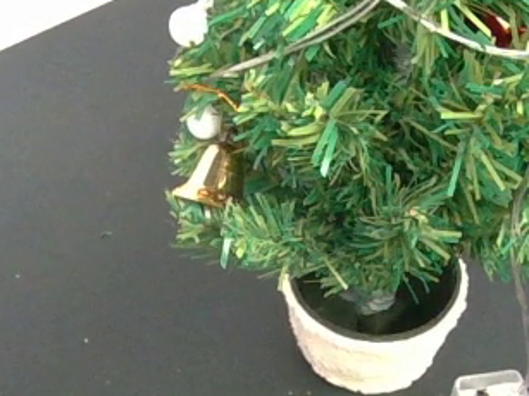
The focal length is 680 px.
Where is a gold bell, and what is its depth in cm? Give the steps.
Position in the image: (212, 185)
Endpoints: (196, 201), (233, 154)
Span in the image = √((233 - 196)² + (201 - 154)²) = 60 px
Physical span ≈ 2.7 cm
Distance = focal length × physical span / span in the image = 680 × 2.7 / 60 = 30.6 cm
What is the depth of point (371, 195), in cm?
24.5
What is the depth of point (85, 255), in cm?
48.9
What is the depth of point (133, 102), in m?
0.604
